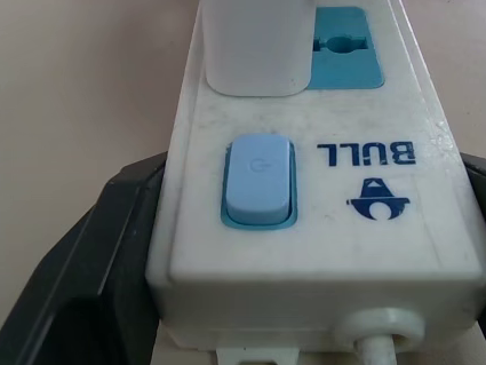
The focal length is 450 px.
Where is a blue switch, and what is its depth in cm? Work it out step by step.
Pixel: (257, 181)
Edge pixels: (224, 180), (293, 180)
Apparent span = 293 - 224 = 69 px
True span ~ 1.2 cm
Depth = focal length * true span / apparent span = 450 * 1.2 / 69 = 7.8 cm
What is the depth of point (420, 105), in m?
0.10
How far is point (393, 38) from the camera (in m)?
0.12
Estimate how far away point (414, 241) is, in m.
0.08
